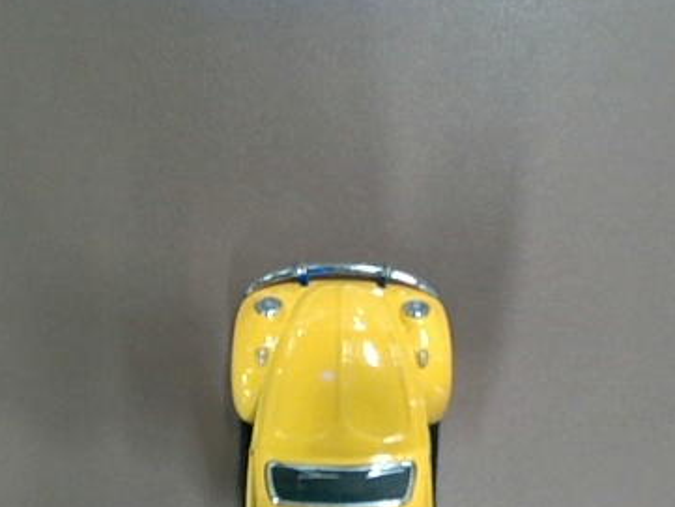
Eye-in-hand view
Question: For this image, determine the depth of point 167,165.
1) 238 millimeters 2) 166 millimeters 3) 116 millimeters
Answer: 2) 166 millimeters

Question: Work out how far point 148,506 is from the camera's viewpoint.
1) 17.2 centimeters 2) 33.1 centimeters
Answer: 1) 17.2 centimeters

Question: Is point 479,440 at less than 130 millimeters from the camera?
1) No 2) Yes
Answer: 1) No

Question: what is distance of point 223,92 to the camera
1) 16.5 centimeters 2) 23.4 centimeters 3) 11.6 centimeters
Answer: 1) 16.5 centimeters

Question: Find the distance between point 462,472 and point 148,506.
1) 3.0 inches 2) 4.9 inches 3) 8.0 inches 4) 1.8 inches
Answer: 1) 3.0 inches

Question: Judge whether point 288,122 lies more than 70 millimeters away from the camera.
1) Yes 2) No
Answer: 1) Yes

